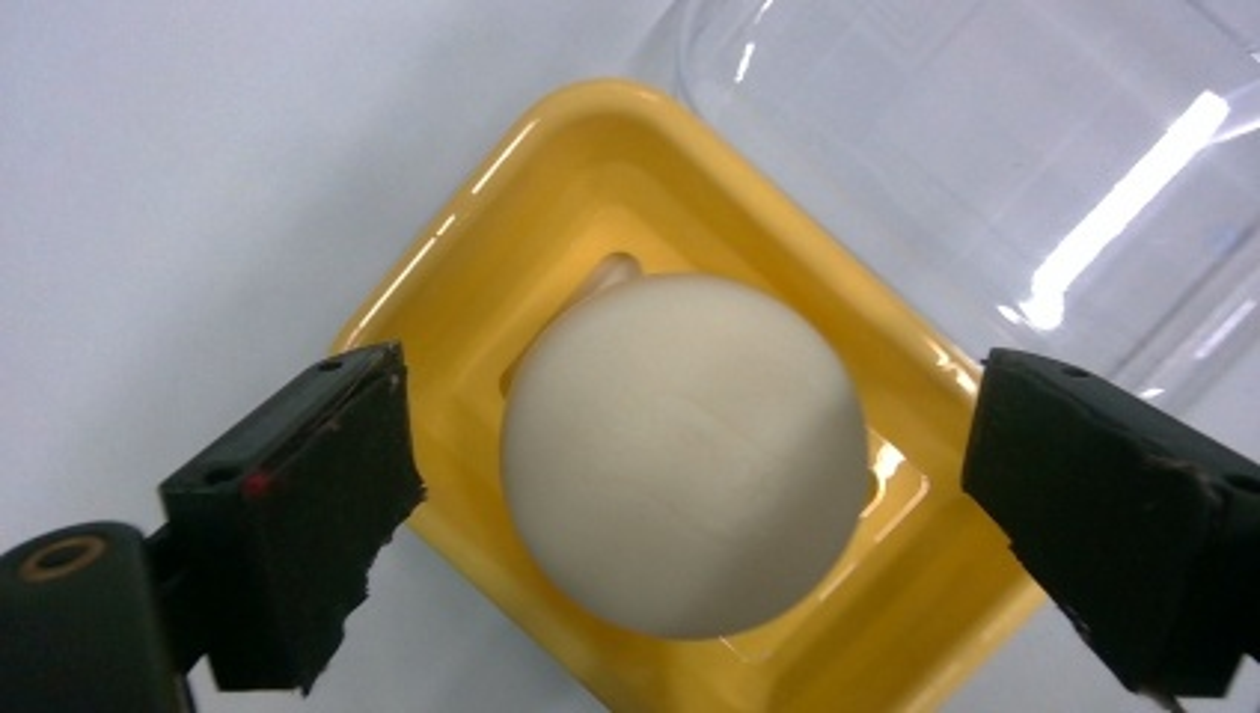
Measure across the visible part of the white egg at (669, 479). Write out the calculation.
Real size ~ 6.0 cm
Edges: (601, 617), (762, 296)
Apparent size = sqrt((762 - 601)**2 + (617 - 296)**2) = 359 px
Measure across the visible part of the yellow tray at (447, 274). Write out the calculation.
Real size ~ 9.4 cm
Edges: (535, 638), (864, 267)
Apparent size = sqrt((864 - 535)**2 + (638 - 267)**2) = 496 px
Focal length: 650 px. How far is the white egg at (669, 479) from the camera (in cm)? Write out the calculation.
Depth = focal length * real size / apparent size = 650 * 6.0 / 359 = 10.9 cm
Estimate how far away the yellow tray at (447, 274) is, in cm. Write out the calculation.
Depth = focal length * real size / apparent size = 650 * 9.4 / 496 = 12.3 cm
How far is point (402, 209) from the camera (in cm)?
15.7
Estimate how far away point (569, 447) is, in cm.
10.7
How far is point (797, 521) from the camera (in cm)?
10.5
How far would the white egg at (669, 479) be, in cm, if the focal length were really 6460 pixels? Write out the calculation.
Depth = focal length * real size / apparent size = 6460 * 6.0 / 359 = 108.0 cm
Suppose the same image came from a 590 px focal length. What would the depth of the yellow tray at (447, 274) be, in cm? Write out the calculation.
Depth = focal length * real size / apparent size = 590 * 9.4 / 496 = 11.2 cm
